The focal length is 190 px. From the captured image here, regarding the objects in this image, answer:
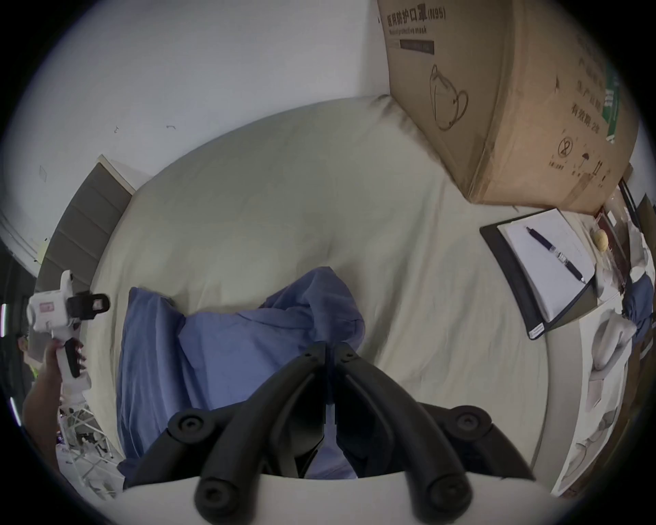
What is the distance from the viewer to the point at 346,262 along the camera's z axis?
0.229m

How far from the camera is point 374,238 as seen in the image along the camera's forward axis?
0.237m

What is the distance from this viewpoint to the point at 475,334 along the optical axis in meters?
0.159

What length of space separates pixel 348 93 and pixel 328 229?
639 millimetres

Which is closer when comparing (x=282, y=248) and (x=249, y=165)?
(x=282, y=248)

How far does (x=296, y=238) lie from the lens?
0.854 ft

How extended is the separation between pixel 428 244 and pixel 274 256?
0.651ft

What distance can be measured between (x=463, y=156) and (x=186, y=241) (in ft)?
1.691

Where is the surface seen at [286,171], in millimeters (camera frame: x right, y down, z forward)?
(-79, -178, 345)

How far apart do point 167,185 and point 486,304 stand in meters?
0.932

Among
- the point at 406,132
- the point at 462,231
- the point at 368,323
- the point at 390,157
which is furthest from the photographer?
the point at 406,132

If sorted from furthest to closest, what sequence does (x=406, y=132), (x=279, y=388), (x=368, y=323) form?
(x=406, y=132)
(x=368, y=323)
(x=279, y=388)

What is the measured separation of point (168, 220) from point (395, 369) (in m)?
0.571

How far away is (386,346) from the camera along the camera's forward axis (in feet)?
0.578

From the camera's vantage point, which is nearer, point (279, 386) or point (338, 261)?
point (279, 386)

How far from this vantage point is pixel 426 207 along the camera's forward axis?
0.244m

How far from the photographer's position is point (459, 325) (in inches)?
6.62

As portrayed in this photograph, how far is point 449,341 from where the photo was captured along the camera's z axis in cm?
16.4

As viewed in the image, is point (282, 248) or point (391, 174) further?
point (391, 174)

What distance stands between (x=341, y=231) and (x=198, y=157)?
0.690 metres

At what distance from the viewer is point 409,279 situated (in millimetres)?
204

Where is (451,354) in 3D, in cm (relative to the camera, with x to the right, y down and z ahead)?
(12.6, 9.3, 15.7)

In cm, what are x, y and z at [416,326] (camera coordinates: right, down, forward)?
(9.1, 6.5, 17.9)
